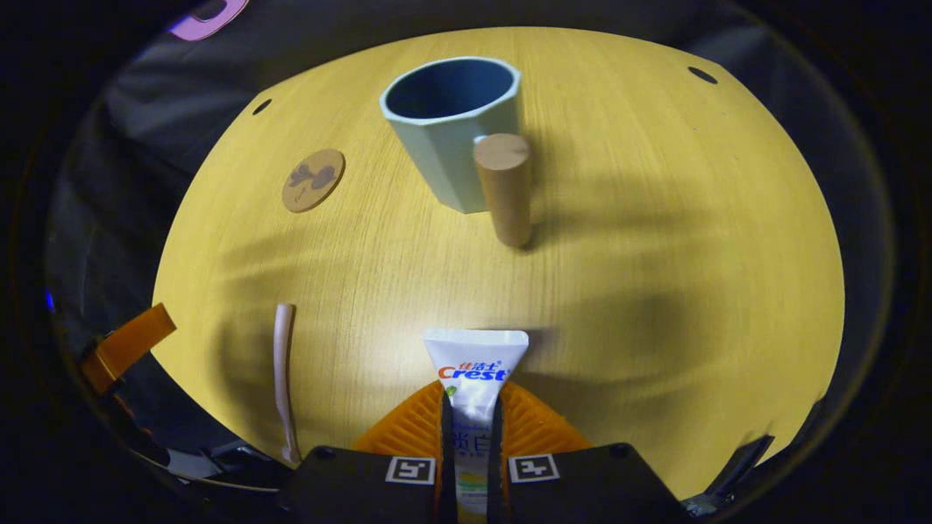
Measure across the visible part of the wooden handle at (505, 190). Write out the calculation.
Physical span: about 1.9 cm
Edges: (483, 191), (529, 190)
Span in the image = sqrt((529 - 483)^2 + (191 - 190)^2) = 46 px
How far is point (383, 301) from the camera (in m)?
0.197
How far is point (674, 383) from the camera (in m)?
0.139
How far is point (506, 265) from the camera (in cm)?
18.9
